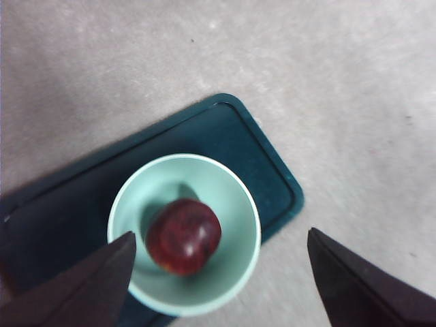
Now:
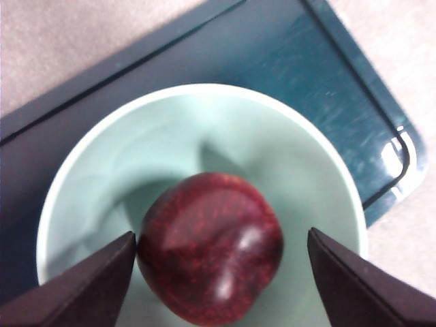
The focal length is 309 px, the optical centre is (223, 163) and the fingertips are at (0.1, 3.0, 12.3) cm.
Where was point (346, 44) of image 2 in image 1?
[259, 136]
